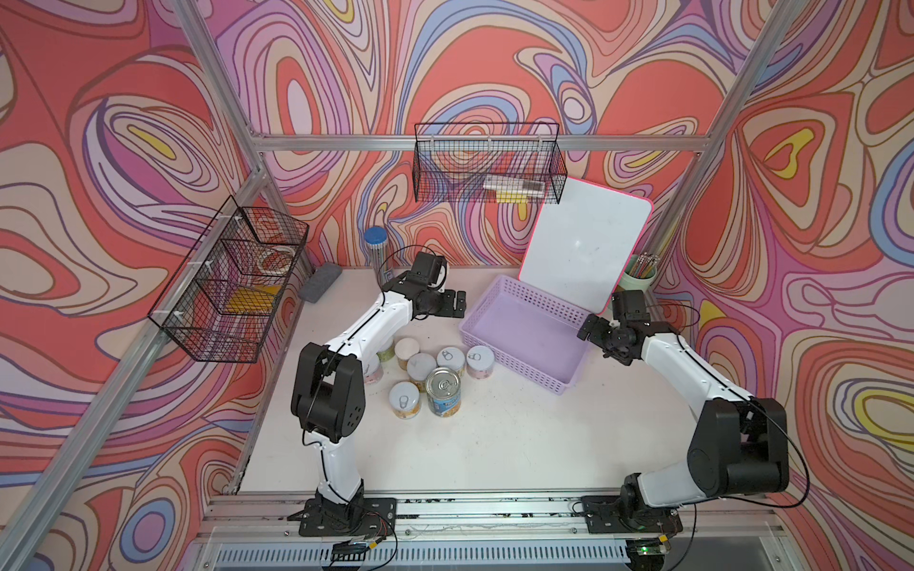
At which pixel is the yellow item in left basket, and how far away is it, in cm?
(252, 299), 72.6 cm
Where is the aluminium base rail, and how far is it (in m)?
(429, 534), 0.734 m
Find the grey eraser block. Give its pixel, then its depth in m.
(318, 285), 1.150 m
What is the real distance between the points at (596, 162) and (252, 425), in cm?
118.5
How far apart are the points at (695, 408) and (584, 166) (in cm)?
71.9
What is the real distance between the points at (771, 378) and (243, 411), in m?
1.239
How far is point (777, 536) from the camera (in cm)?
73.8
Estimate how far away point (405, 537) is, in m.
0.732
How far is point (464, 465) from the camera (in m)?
0.831
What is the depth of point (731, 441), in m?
0.438
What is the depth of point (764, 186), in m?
0.763
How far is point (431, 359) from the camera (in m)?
0.913
